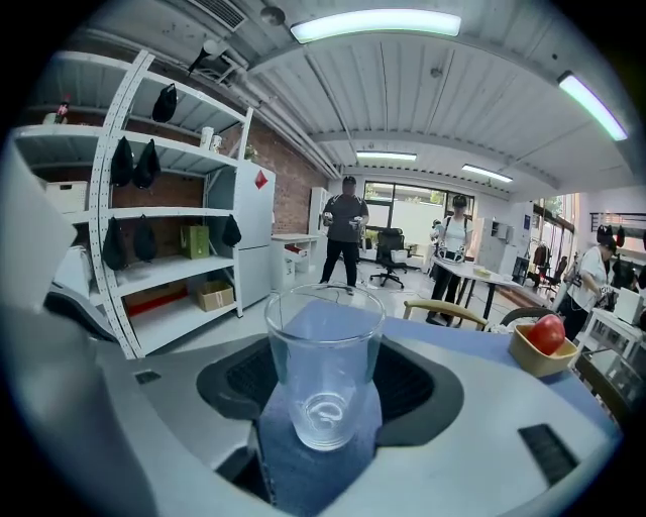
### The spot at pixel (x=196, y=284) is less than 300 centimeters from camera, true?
Yes

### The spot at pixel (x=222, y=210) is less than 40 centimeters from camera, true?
No

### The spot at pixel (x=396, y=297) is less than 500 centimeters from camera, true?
Yes

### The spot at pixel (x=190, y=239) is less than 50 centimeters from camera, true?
No

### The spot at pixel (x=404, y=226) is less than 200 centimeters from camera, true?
No

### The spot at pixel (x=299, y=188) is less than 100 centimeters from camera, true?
No

